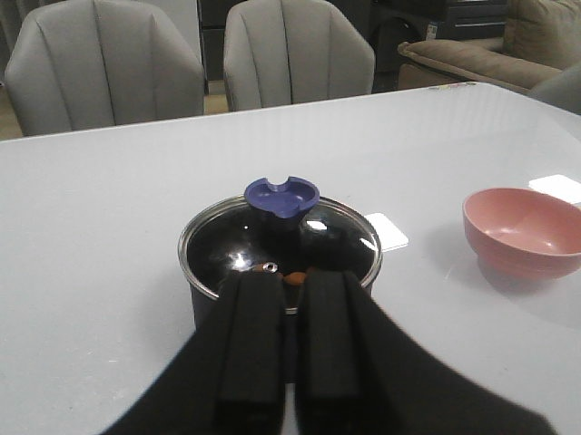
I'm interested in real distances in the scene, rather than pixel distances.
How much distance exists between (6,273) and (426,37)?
1.959m

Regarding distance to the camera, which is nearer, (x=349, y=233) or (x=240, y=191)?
(x=349, y=233)

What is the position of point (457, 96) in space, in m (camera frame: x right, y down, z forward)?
(0.378, -0.230, 1.021)

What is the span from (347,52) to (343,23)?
0.289ft

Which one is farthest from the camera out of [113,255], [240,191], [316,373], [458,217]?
[240,191]

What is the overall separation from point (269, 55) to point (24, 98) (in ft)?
2.193

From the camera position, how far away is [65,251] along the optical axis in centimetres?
51.1

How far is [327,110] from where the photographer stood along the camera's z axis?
0.931 metres

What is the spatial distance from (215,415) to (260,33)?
4.501 ft

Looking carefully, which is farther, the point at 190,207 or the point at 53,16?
the point at 53,16

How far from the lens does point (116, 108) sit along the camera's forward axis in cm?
128.8

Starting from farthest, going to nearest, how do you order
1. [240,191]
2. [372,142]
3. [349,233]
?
[372,142]
[240,191]
[349,233]

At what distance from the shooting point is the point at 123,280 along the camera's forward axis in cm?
47.0

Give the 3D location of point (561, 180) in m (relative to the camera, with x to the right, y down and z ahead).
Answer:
(0.407, -0.025, 0.676)

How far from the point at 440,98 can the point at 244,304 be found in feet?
3.291

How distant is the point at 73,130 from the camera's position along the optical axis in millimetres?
1229

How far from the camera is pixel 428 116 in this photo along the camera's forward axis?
0.909m

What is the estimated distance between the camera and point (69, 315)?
426mm

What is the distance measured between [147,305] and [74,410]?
11.5 centimetres

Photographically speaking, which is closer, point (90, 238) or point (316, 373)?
point (316, 373)

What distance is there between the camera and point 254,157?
73.5 cm

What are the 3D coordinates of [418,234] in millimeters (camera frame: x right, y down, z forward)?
(155, 45, 545)

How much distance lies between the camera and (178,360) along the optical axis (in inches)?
3.08
